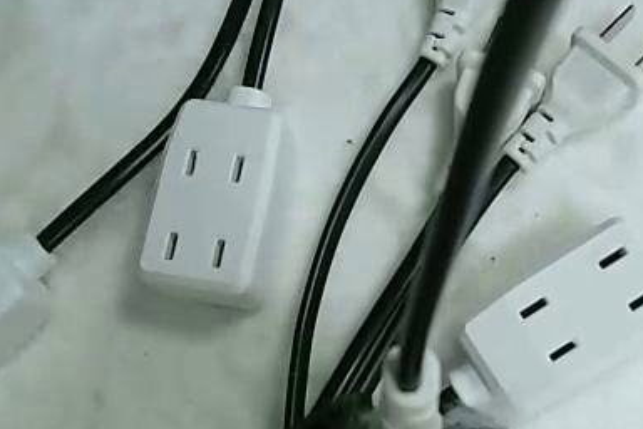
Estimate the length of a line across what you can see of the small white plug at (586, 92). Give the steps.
True size ~ 2.1 cm
Edge pixels: (553, 72), (620, 113)
Size in the image = sqrt((620 - 553)**2 + (113 - 72)**2) = 79 px
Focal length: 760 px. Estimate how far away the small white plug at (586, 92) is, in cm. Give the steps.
Depth = focal length * true size / size in the image = 760 * 2.1 / 79 = 20.2 cm
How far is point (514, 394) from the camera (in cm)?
17.0
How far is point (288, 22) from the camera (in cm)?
21.7
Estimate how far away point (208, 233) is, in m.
0.182
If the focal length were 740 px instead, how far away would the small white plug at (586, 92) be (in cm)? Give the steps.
Depth = focal length * true size / size in the image = 740 * 2.1 / 79 = 19.7 cm
